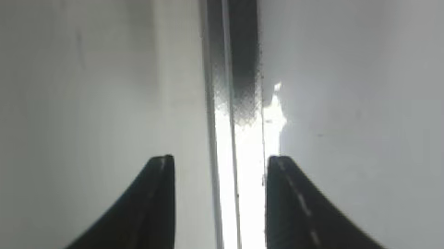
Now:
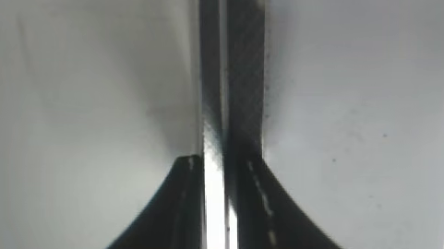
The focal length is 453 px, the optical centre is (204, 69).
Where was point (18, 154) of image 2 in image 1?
[81, 130]
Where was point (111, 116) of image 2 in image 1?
[150, 100]
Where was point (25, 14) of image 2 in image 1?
[90, 24]
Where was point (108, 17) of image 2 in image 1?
[148, 25]
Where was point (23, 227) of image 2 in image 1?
[83, 190]
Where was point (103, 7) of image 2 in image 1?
[145, 18]
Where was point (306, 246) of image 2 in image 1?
on the gripper
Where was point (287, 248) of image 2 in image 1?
on the gripper
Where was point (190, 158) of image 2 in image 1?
on the gripper
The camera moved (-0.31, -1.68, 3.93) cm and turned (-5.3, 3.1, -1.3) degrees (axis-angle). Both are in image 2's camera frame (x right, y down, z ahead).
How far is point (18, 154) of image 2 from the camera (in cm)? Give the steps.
Same point in image 1: (81, 130)
Lens distortion: small
Corrected for the turn = (81, 130) rotated by (5.3, -3.1, 1.3) degrees = (54, 85)
Parallax in y = 85 - 154 = -69 px
Pixels from centre = 85 - 69 = 16 px
Depth = (focal length * move down - pixels from centre * move ahead) / parallax = (453 * (-1.68) - 16 * 3.93) / (-69) = (-761.04 - 62.88) / (-69) = -823.92 / (-69) = 11.9 cm
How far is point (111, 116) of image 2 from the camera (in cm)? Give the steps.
Same point in image 1: (150, 100)
Lens distortion: small
Corrected for the turn = (150, 100) rotated by (5.3, -3.1, 1.3) degrees = (125, 57)
Parallax in y = 57 - 116 = -59 px
Pixels from centre = 57 - 69 = -12 px
Depth = (focal length * move down - pixels from centre * move ahead) / parallax = (453 * (-1.68) - (-12) * 3.93) / (-59) = (-761.04 - (-47.16)) / (-59) = -713.88 / (-59) = 12.1 cm
